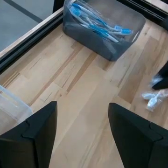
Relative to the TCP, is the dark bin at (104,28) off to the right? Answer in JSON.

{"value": true}

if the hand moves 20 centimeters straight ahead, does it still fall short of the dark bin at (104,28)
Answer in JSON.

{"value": true}

